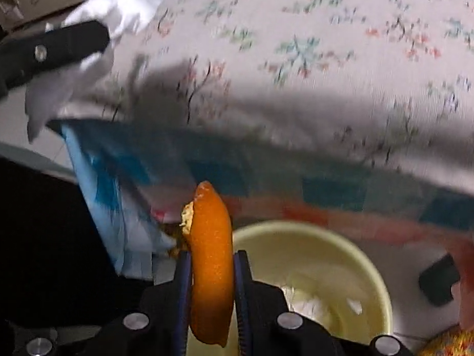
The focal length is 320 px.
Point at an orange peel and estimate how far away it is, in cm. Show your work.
Pixel: (210, 251)
Edges: (192, 265), (234, 263)
Size in pixels = sqrt((234 - 192)**2 + (265 - 263)**2) = 42 px
True size ~ 1.5 cm
Depth = focal length * true size / size in pixels = 320 * 1.5 / 42 = 11.4 cm
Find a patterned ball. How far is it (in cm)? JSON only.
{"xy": [454, 353], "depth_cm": 30.7}
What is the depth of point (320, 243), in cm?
30.1
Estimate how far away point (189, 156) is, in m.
0.28
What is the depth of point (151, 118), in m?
0.23
